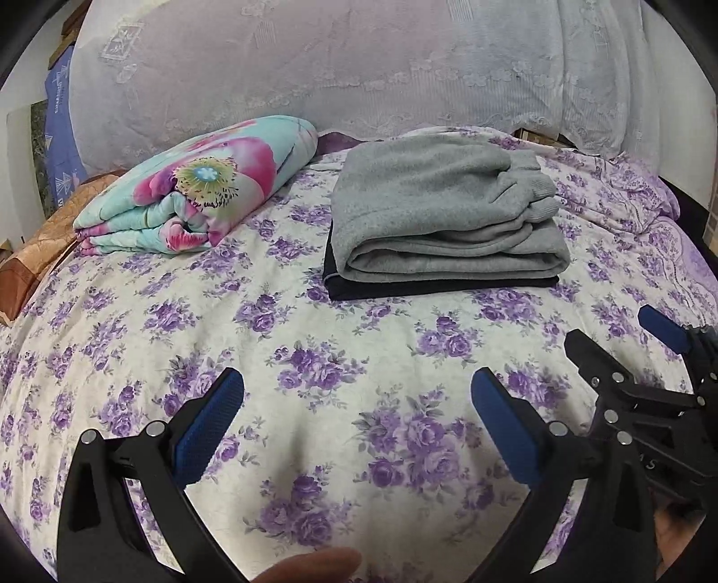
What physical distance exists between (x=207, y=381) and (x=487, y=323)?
0.232 meters

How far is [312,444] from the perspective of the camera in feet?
0.488

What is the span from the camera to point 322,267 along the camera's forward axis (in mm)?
284

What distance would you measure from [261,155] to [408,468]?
43.6 cm

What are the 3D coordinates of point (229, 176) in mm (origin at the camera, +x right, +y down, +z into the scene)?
(-165, -153, 309)

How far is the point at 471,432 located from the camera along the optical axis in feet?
0.480

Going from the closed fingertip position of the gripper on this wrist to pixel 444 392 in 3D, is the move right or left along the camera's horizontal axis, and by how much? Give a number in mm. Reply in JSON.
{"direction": "right", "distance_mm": 59}

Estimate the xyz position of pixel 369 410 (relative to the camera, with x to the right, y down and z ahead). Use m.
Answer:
(0.008, 0.075, 0.167)

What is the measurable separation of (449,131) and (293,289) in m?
0.486

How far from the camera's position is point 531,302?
23.4 centimetres

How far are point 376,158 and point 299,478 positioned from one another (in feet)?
1.012

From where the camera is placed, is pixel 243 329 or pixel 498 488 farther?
pixel 243 329

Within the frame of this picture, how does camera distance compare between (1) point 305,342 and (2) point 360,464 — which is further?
(1) point 305,342

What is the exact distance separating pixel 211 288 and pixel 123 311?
0.381ft

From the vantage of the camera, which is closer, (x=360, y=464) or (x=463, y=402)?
(x=360, y=464)

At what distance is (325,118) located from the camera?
1.852 ft

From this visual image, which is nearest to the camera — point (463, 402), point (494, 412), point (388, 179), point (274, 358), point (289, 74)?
point (494, 412)

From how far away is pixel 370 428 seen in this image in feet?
0.513

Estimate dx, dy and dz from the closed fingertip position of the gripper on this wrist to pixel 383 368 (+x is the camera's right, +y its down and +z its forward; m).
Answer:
(0.019, 0.019, 0.061)

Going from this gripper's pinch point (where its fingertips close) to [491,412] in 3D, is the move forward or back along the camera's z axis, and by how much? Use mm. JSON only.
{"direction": "back", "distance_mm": 40}

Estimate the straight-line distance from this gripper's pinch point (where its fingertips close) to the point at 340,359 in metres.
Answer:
0.072

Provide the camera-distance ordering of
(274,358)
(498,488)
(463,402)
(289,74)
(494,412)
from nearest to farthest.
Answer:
(494,412), (498,488), (463,402), (274,358), (289,74)

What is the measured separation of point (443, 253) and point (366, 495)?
0.632 ft

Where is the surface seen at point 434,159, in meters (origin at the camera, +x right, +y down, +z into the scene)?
(0.085, -0.147, 0.268)

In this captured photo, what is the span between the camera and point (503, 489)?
11.4 centimetres

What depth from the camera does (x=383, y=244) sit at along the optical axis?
21.9 centimetres

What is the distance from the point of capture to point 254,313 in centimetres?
23.3
